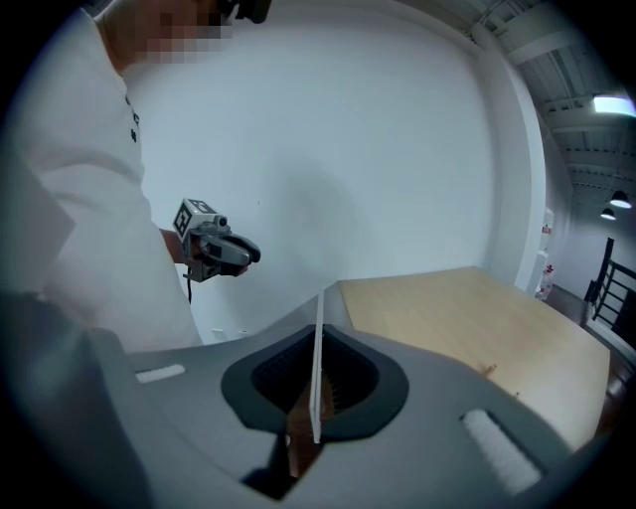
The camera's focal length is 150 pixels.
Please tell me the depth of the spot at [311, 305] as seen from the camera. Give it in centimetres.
77.2 centimetres
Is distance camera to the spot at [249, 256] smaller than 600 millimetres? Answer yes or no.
Yes
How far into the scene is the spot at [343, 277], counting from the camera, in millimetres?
731 millimetres
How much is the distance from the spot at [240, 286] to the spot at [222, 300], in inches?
7.0 inches
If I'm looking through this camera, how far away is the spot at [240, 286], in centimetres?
73.5 centimetres
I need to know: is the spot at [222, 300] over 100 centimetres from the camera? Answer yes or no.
No
